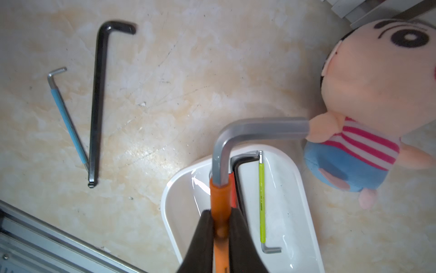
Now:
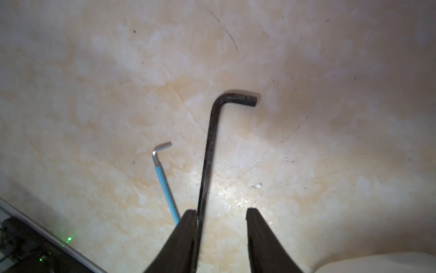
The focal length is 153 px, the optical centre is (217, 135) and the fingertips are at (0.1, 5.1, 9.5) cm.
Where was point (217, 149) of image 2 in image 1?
[107, 73]
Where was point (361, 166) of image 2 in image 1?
[213, 84]
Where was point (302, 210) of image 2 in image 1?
[177, 122]
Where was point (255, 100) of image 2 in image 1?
[134, 29]
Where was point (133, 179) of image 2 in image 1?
[31, 104]
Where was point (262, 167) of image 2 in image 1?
[145, 88]
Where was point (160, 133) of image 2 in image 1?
[56, 59]
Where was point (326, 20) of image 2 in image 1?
out of view
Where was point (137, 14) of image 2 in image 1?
out of view
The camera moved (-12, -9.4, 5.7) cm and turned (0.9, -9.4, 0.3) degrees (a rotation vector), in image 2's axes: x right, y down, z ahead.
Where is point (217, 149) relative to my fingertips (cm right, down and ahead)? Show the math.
Match in image 1: (107, 73)
Lens distortion: small
With the camera's turn undone = (107, 73) rotated by (-0.9, 9.4, -0.3) degrees = (142, 82)
Disparity in x = 142 - 217 = -75 px
Pixels from centre = 142 - 217 = -75 px
Depth = (focal length · move right - pixels from centre · move ahead) / disparity = (153 · (-12) - (-75) · 5.7) / (-75) = (-1836 - (-427.5)) / (-75) = -1408.5 / (-75) = 18.8 cm
Right of the camera = (x - centre x) · depth / focal length = (217 - 217) · 18.8 / 153 = 0.0 cm
Down from the camera = (y - centre y) · depth / focal length = (149 - 135) · 18.8 / 153 = 1.7 cm
From the fingertips = (right, down, depth) - fingertips = (0.0, 1.7, 18.8) - (0.1, 5.1, 9.5) = (-0.1, -3.4, 9.3) cm
If I closed now, would that point be between the fingertips? no
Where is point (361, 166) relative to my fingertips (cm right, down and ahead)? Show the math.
Match in image 1: (213, 84)
Lens distortion: small
With the camera's turn undone = (213, 84) rotated by (-0.9, 9.4, -0.3) degrees = (238, 86)
Disparity in x = 238 - 361 = -123 px
Pixels from centre = 238 - 217 = 21 px
Depth = (focal length · move right - pixels from centre · move ahead) / disparity = (153 · (-12) - 21 · 5.7) / (-123) = (-1836 - 119.7) / (-123) = -1955.7 / (-123) = 15.9 cm
Right of the camera ≈ 15.0 cm
Down from the camera ≈ 3.0 cm
From the fingertips = (right, down, depth) - fingertips = (15.0, 3.0, 15.9) - (0.1, 5.1, 9.5) = (14.9, -2.1, 6.4) cm
If I closed now, would that point be between the fingertips? no
